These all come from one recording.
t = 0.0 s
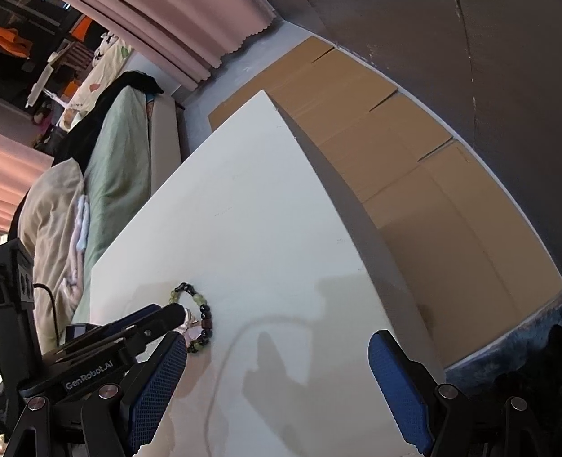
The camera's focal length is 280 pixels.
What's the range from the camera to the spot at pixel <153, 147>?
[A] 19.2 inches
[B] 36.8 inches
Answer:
B
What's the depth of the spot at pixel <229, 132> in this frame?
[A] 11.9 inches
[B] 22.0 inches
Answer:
A
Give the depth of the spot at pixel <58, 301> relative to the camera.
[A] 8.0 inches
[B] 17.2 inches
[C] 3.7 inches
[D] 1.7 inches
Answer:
B
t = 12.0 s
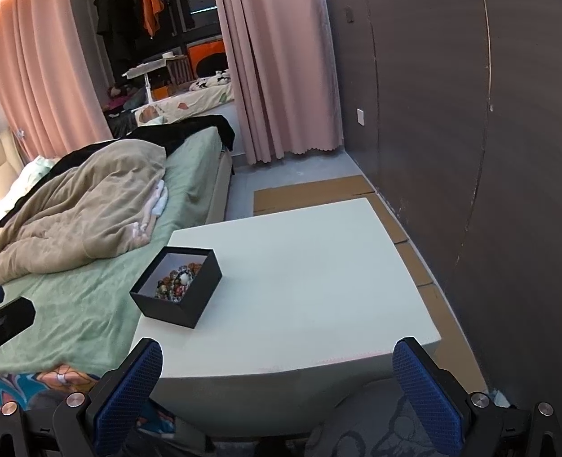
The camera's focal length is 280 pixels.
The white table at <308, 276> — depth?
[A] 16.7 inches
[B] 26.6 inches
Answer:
A
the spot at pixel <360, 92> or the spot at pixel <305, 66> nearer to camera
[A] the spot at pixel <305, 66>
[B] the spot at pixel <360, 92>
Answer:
B
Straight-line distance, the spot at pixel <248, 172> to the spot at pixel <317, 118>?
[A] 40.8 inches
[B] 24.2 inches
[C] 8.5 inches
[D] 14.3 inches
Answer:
B
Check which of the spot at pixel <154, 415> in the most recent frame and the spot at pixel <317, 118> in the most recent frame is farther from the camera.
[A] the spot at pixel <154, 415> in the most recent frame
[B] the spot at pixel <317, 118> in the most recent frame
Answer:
B
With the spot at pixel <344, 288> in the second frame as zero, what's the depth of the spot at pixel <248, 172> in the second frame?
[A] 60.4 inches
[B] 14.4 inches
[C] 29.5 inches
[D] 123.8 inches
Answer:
A
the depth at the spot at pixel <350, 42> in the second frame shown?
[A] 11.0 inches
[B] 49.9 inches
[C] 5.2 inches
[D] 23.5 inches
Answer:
B
